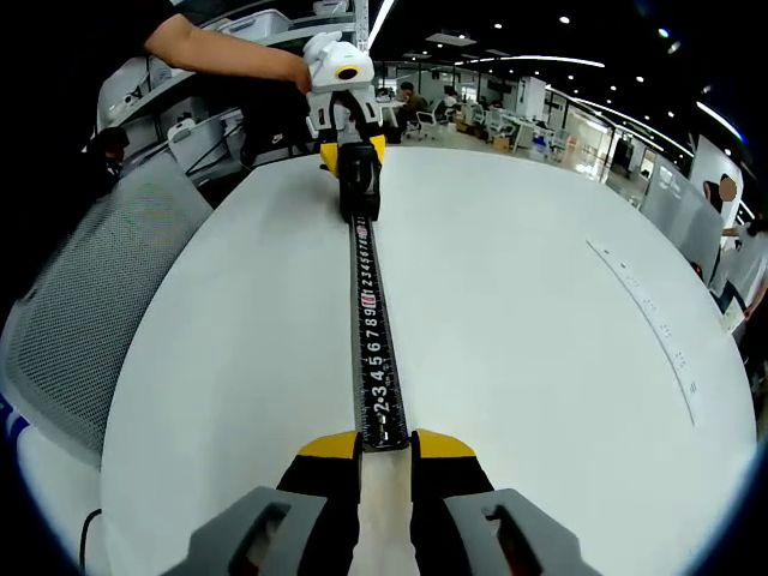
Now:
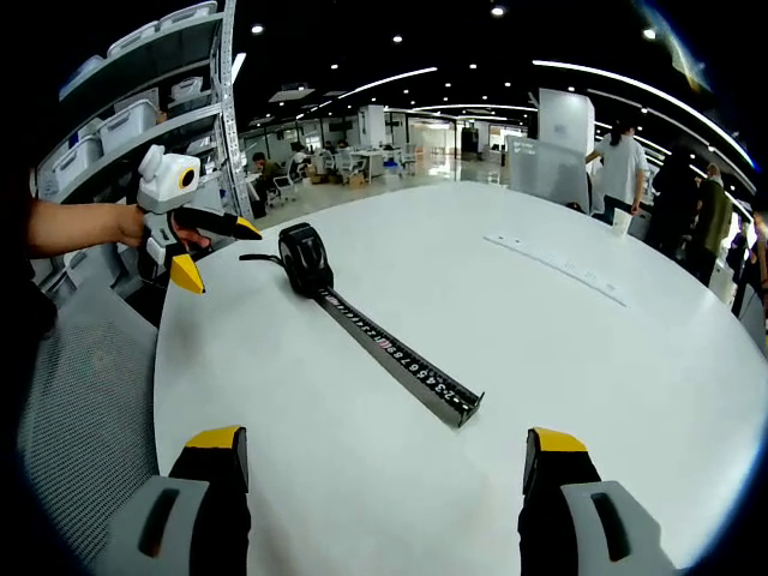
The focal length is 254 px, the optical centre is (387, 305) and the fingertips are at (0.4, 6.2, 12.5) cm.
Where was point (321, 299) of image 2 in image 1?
[352, 226]
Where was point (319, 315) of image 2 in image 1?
[342, 241]
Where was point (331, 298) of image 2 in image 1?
[363, 229]
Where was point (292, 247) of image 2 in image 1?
[343, 162]
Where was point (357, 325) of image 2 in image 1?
[360, 268]
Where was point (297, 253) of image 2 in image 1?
[344, 170]
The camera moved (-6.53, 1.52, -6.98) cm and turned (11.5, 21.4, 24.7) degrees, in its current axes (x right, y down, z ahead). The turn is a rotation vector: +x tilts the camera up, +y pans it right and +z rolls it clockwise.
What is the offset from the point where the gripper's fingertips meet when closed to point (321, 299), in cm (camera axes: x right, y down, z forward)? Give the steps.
Match in image 1: (352, 226)
Lens distortion: small
Without the rotation = (352, 226) rotated by (-11.5, -21.4, -24.7) degrees = (227, 317)
Disparity in x = 227 − 321 = -94 px
Pixels from centre = 227 − 387 = -160 px
Depth = (focal length × move right − pixels from centre × move ahead) ÷ disparity = (254 × (-6.53) − (-160) × (-6.98)) ÷ (-94) = (-1658.62 − 1116.8) ÷ (-94) = -2775.42 ÷ (-94) = 29.5 cm
Right of the camera ≈ -7.9 cm
Down from the camera ≈ -0.8 cm
From the fingertips = (right, down, depth) − fingertips = (-7.9, -0.8, 29.5) − (0.4, 6.2, 12.5) = (-8.3, -7.0, 17.0) cm
If I closed now, would that point be between the fingertips? no
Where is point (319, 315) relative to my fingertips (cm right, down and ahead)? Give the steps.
Match in image 1: (342, 241)
Lens distortion: small
Without the rotation = (342, 241) rotated by (-11.5, -21.4, -24.7) degrees = (221, 336)
Disparity in x = 221 − 319 = -98 px
Pixels from centre = 221 − 387 = -166 px
Depth = (focal length × move right − pixels from centre × move ahead) ÷ disparity = (254 × (-6.53) − (-166) × (-6.98)) ÷ (-98) = (-1658.62 − 1158.68) ÷ (-98) = -2817.3 ÷ (-98) = 28.7 cm
Right of the camera = (x − centre x) × depth ÷ focal length = (319 − 387) × 28.7 ÷ 254 = -7.7 cm
Down from the camera = (y − centre y) × depth ÷ focal length = (315 − 305) × 28.7 ÷ 254 = 1.1 cm
From the fingertips = (right, down, depth) − fingertips = (-7.7, 1.1, 28.7) − (0.4, 6.2, 12.5) = (-8.1, -5.1, 16.2) cm
If I closed now, would that point be between the fingertips? no
